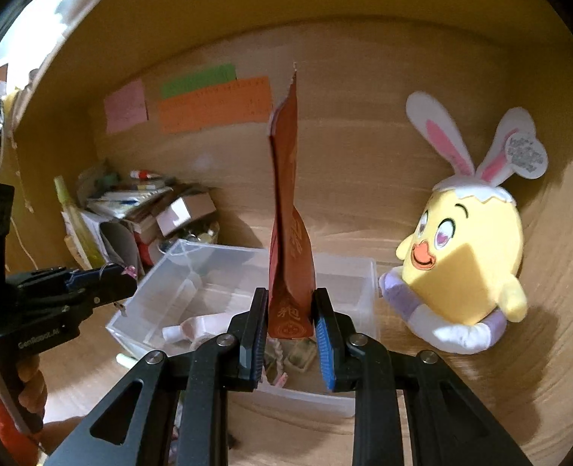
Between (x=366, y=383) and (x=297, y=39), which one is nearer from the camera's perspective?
(x=366, y=383)

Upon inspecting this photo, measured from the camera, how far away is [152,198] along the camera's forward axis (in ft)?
1.026

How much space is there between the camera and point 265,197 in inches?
13.73

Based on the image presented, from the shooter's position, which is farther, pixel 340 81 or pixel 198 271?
pixel 198 271

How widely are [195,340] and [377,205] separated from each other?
28.9 centimetres

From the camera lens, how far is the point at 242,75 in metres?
0.255

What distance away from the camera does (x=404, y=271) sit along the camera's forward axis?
0.228 meters

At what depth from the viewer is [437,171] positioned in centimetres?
24.7

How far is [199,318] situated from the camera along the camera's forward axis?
25.7cm

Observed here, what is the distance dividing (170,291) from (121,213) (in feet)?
0.442

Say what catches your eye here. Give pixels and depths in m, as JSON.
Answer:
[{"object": "bin", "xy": [149, 312], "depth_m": 0.235}]

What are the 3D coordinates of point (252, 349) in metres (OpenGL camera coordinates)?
(-0.012, -0.039, -0.072)

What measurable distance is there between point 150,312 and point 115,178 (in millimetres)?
354

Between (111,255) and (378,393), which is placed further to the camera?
(111,255)

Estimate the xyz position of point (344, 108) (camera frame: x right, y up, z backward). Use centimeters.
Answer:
(7.0, 15.1, -24.8)

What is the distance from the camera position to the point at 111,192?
341 mm

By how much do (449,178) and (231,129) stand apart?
28.8cm

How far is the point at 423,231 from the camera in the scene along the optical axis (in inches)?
8.43
